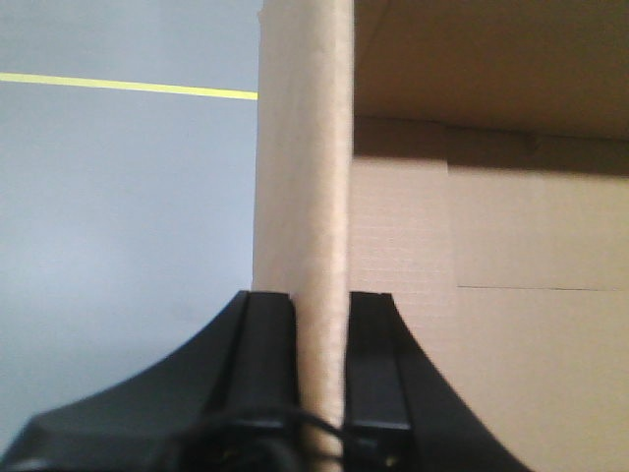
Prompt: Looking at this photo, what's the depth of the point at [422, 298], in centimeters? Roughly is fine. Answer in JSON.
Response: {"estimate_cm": 32}

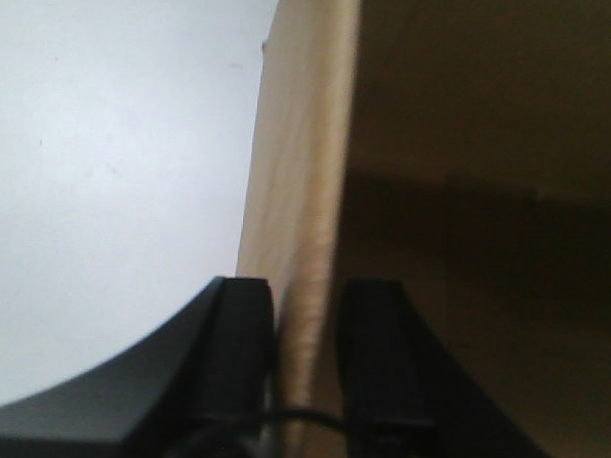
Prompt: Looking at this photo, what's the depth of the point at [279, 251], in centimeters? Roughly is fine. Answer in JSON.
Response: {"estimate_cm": 14}

